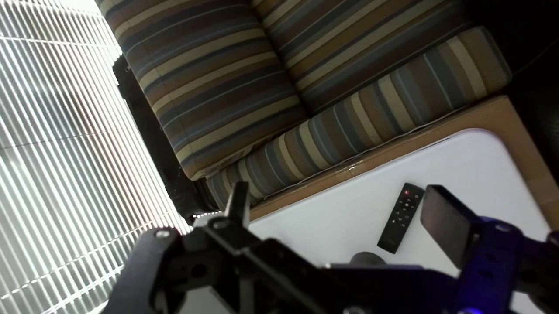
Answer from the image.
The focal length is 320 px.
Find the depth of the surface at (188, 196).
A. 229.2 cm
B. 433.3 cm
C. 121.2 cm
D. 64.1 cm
C. 121.2 cm
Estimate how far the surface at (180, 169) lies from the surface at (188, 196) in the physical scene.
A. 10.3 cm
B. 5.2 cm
A. 10.3 cm
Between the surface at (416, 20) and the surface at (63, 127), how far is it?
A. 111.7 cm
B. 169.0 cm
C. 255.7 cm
A. 111.7 cm
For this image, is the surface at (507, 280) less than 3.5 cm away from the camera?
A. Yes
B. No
B. No
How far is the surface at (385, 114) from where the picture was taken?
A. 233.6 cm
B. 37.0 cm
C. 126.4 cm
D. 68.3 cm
D. 68.3 cm
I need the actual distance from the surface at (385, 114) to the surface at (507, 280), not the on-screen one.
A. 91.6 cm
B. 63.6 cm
B. 63.6 cm
